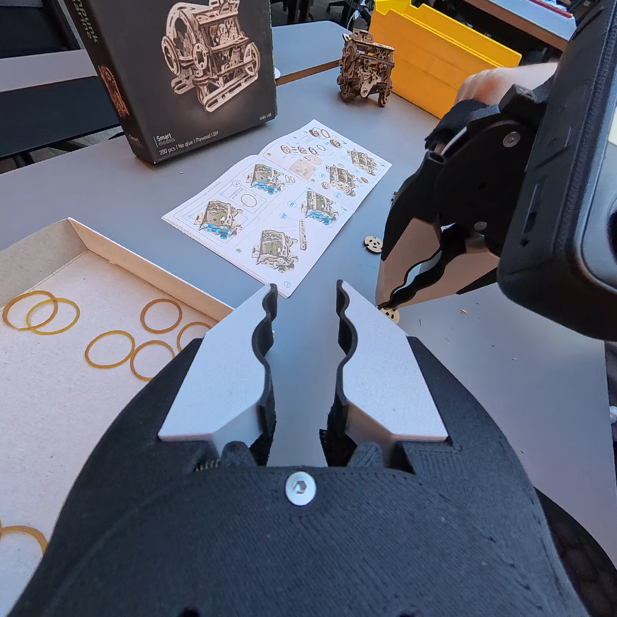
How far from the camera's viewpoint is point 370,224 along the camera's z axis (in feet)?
1.03

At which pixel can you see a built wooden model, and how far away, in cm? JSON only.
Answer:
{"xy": [365, 68], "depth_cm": 43.7}

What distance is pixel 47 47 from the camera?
818mm

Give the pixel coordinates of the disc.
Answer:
(391,316)

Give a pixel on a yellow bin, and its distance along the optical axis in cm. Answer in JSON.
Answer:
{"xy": [434, 57], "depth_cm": 47.3}

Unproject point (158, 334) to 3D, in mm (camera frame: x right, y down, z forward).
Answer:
(-110, 19, 189)

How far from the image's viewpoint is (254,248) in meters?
0.25

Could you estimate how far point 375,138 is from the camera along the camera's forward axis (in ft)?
1.41

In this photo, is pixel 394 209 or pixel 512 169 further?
pixel 394 209

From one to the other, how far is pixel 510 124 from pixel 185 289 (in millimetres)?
199

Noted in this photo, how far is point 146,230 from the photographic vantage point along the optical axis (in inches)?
9.15

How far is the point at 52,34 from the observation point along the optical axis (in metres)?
0.81

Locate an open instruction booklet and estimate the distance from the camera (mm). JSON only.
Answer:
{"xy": [280, 207], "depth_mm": 285}

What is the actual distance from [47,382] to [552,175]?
260 mm

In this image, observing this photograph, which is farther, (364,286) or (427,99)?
(427,99)

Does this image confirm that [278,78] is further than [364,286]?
Yes

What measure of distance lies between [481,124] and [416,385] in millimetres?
117

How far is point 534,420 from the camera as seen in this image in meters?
0.23

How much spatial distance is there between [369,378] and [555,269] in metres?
0.06

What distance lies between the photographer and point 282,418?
0.18m

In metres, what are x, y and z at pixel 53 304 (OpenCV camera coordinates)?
(-0.179, -0.003, 0.182)

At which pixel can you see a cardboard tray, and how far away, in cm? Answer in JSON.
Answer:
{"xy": [140, 263], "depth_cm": 18.7}

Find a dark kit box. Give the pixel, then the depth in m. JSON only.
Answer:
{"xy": [180, 73], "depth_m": 0.243}
